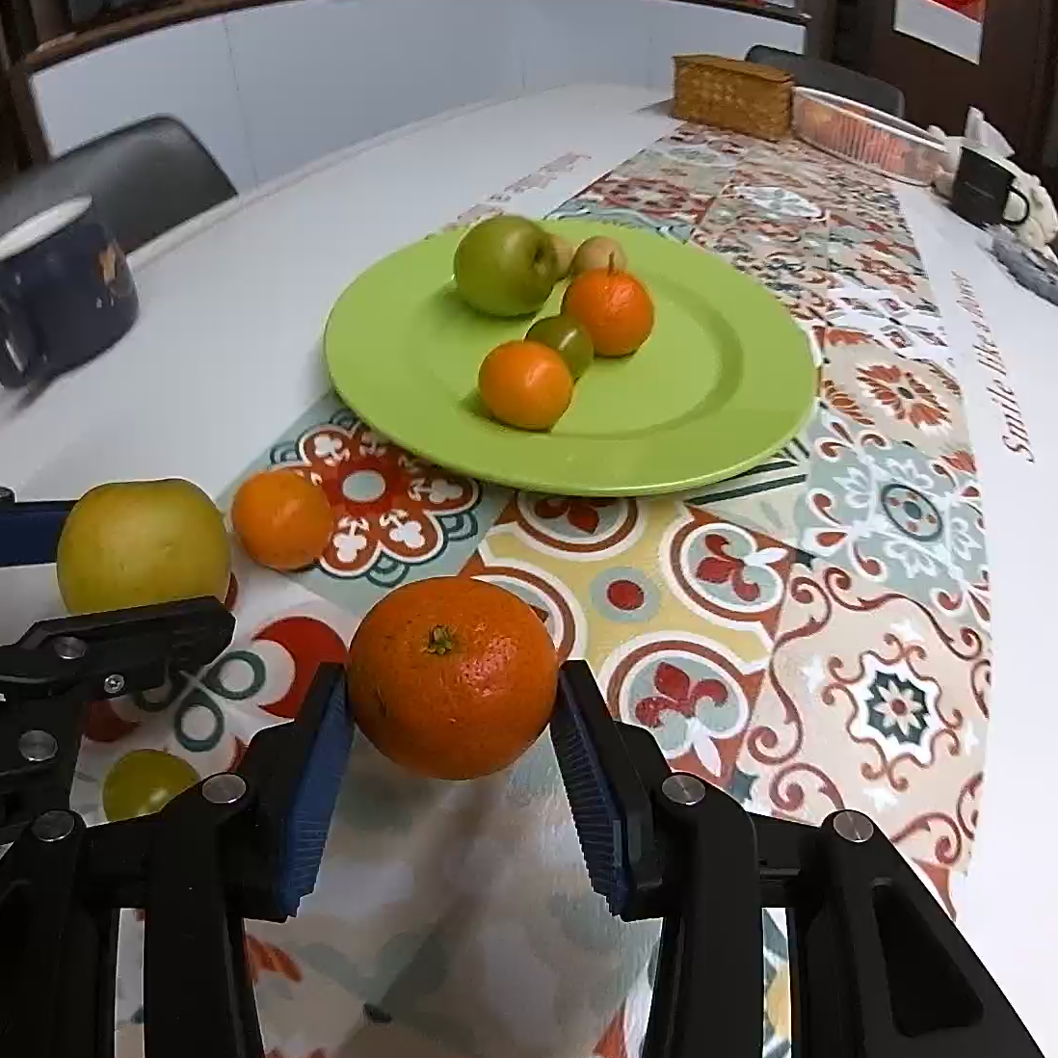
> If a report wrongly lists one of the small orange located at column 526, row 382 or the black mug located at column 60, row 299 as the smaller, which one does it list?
the black mug
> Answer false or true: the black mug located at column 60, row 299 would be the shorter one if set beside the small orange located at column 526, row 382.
false
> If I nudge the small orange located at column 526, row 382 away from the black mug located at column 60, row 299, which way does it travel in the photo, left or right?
right
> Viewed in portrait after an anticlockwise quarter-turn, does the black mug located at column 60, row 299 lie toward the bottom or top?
bottom
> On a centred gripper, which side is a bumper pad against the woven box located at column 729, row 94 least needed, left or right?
left
